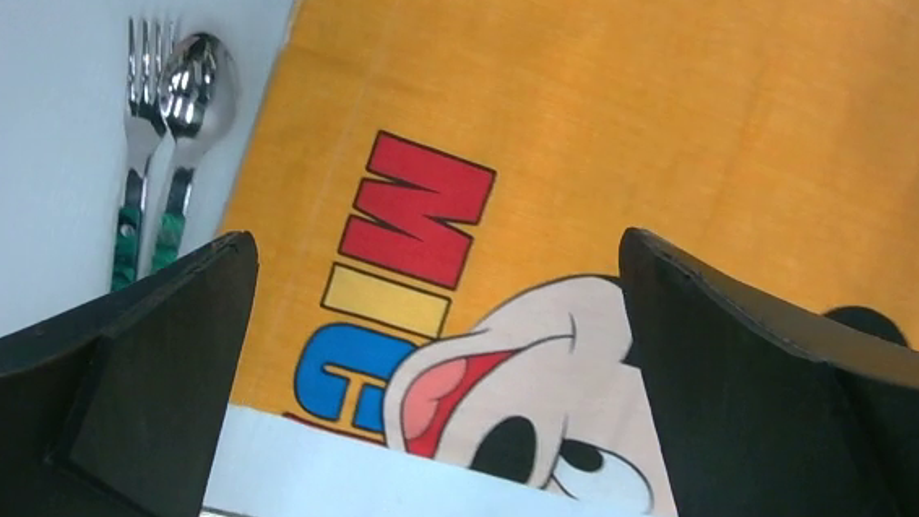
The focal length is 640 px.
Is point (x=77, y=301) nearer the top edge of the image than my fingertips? No.
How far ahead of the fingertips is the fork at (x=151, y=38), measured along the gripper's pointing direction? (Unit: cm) 18.7 centimetres.
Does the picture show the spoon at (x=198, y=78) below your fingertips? No.
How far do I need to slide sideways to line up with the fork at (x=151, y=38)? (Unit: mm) 153 millimetres left.
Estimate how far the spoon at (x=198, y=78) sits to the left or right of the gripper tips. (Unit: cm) 12.8 centimetres left.
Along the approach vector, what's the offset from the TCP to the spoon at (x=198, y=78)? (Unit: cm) 17.2 centimetres.
